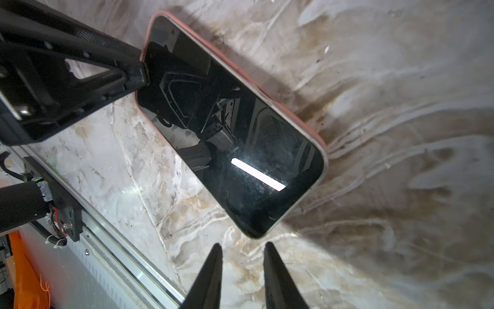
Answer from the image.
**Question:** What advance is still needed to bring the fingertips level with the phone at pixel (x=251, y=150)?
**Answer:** Still 2.8cm.

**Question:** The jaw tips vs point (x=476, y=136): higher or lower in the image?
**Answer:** In the image, the jaw tips appear lower than point (x=476, y=136).

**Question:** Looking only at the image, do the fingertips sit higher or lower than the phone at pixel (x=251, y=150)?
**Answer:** The fingertips are lower in the image.

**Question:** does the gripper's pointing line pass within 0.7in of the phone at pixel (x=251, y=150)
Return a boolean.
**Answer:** false

